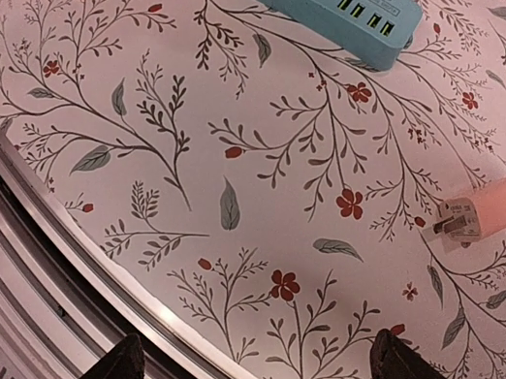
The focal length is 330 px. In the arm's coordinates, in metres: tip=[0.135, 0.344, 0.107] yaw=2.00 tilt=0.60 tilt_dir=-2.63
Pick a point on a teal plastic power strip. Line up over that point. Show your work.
Teal plastic power strip: at (359, 12)
Going straight down, the gripper lands at: (265, 298)
Gap right in the image ≈ 0.067 m
Gap up in the image ≈ 0.172 m
Image right, in the arm's axes = (cos(yaw), sin(yaw)) = (cos(2.00), sin(2.00)) = (-0.416, 0.909)
Image up, in the arm's axes = (-sin(yaw), cos(yaw)) = (-0.909, -0.416)
Move = gap right × image right + gap up × image up = 0.067 × (-0.416, 0.909) + 0.172 × (-0.909, -0.416) = (-0.184, -0.011) m
Target = tip + move = (0.135, 0.344) + (-0.184, -0.011) = (-0.049, 0.333) m
Length of the move = √((-0.184)² + (-0.011)²) = 0.184 m
Already lined up (within 0.02 m)? 0.184 ≥ 0.02, so no
